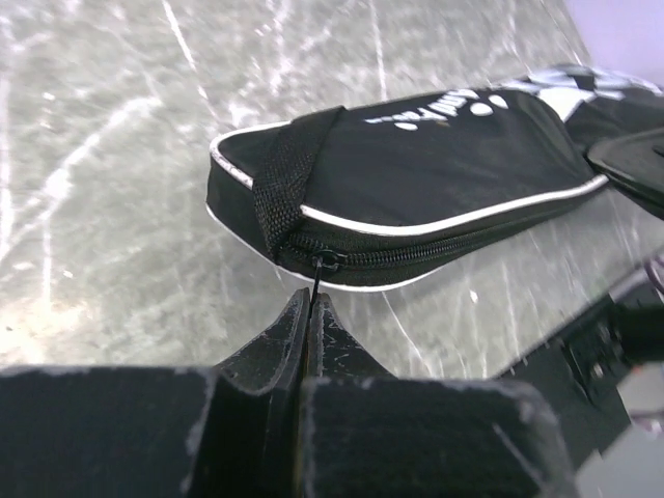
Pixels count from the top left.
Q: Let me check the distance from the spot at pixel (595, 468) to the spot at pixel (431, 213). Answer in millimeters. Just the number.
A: 394
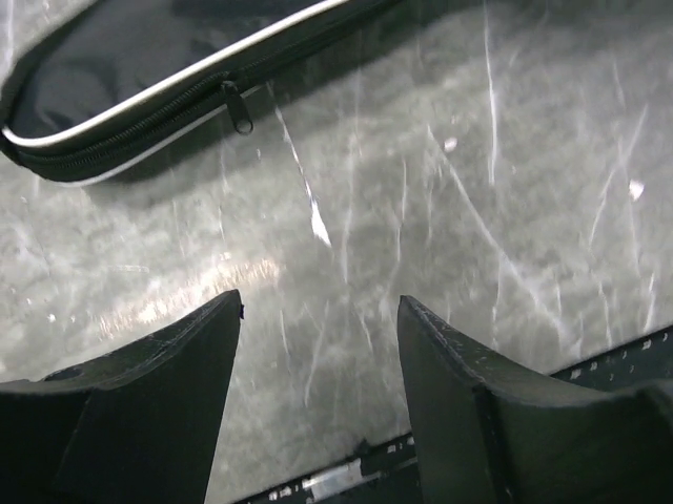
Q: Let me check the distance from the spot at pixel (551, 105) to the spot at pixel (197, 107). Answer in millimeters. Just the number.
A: 197
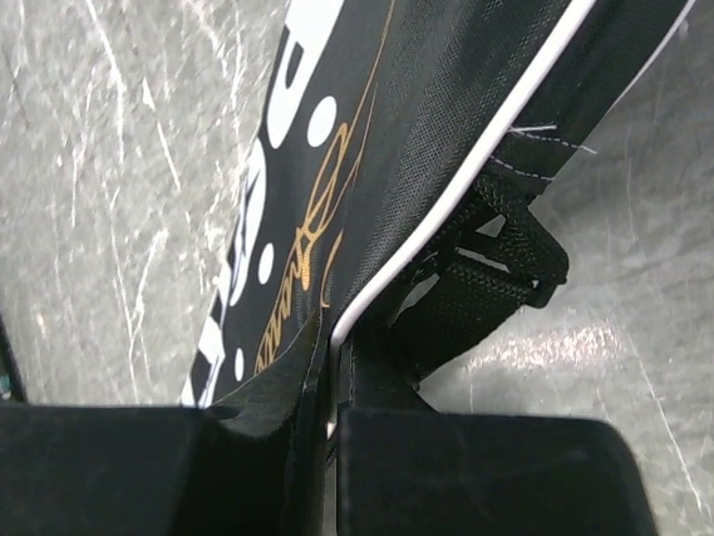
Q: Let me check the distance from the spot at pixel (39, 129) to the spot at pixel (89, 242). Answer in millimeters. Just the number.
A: 140
